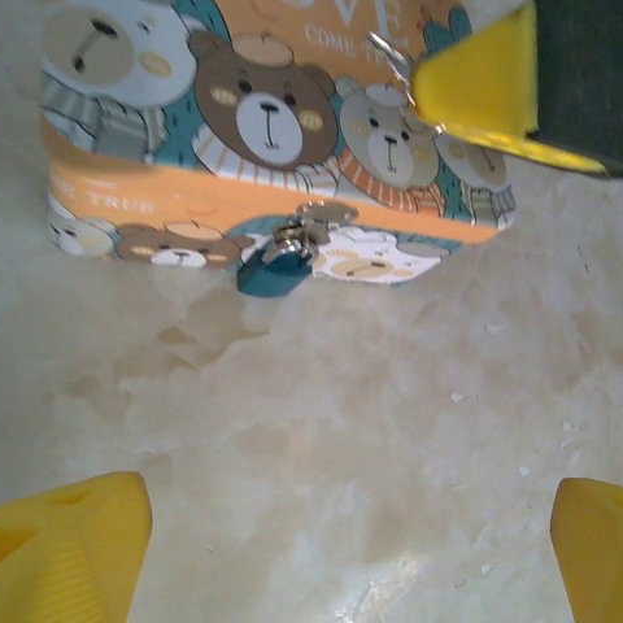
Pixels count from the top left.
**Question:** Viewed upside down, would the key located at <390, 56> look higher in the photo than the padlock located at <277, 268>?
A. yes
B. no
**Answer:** B.

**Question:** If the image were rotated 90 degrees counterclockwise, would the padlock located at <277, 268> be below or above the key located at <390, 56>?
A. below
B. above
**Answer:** A.

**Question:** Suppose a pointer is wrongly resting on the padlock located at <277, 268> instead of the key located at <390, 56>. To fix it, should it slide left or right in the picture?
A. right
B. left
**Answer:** A.

